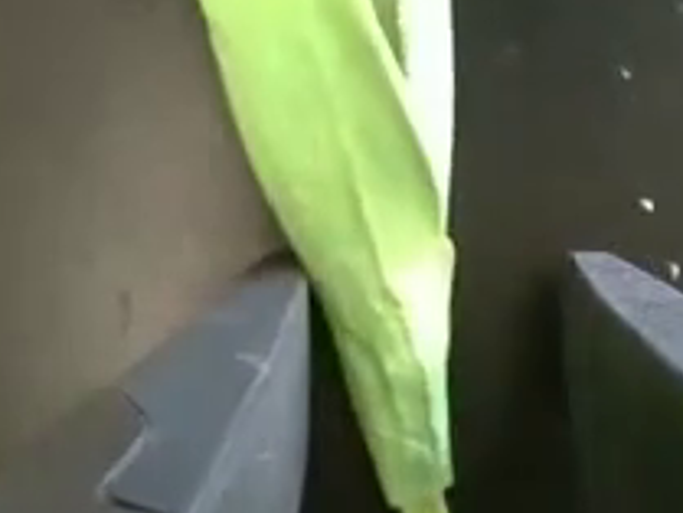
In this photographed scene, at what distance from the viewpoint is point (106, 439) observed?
67 millimetres

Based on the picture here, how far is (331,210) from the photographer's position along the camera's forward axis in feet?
0.339

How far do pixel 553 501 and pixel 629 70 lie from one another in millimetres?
44

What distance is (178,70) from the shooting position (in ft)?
0.356

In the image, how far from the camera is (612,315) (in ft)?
0.292

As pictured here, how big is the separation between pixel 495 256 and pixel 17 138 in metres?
0.049

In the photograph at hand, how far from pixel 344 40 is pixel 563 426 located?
0.043m

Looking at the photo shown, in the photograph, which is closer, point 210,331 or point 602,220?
point 210,331

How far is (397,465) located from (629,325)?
0.089 feet

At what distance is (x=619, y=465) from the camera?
0.091 meters

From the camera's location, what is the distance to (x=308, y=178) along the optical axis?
104mm

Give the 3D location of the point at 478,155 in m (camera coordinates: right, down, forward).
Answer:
(0.014, -0.011, 0.108)

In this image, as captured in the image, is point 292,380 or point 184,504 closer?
point 184,504

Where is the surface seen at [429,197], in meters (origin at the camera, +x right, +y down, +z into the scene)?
(0.009, -0.006, 0.103)

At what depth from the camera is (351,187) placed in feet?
0.337

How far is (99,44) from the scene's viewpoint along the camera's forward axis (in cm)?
10.8

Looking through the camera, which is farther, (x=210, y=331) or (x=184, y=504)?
(x=210, y=331)

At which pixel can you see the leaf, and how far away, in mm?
(364,285), 103 mm
